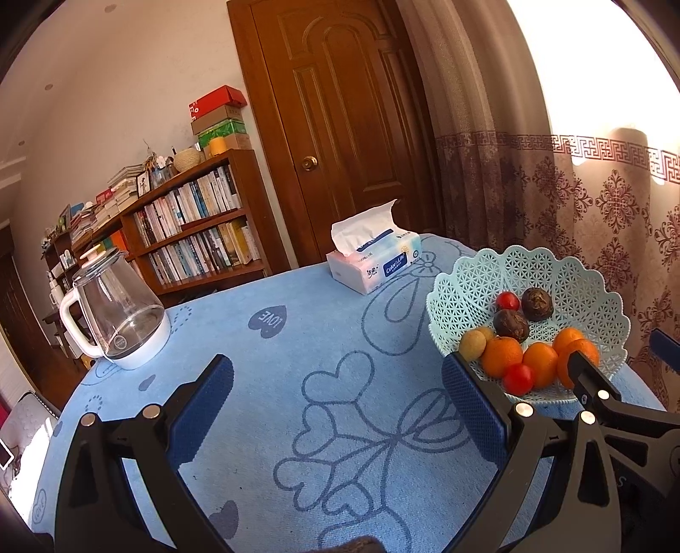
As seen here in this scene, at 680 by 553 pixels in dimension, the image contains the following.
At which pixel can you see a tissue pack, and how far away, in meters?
[374, 259], 0.359 meters

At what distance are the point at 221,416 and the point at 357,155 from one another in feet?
3.804

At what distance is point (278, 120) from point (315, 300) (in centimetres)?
106.0

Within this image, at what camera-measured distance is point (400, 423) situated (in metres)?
0.187

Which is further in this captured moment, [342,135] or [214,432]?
[342,135]

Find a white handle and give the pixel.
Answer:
(67,319)

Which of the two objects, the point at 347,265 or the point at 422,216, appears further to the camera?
the point at 422,216

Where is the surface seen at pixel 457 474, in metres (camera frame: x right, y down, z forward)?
(0.085, 0.137, 0.133)

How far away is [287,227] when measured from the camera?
1295mm

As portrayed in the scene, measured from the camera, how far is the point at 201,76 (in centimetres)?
90.9

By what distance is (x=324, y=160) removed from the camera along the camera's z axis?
1.133 m

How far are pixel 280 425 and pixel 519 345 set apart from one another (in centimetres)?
22.1

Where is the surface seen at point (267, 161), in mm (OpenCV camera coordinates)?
(-339, -577, 1149)

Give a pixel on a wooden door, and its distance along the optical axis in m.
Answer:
(340,120), 1.041 m

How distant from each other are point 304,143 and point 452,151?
0.669 m

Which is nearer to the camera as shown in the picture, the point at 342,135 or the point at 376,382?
the point at 376,382

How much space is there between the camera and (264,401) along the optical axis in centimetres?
23.7

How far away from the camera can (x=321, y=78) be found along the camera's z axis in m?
0.946

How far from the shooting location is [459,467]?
137mm

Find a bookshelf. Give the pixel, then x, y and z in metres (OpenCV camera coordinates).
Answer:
(191,221), at (-0.723, -0.291, 1.129)

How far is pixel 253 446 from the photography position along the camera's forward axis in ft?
0.631
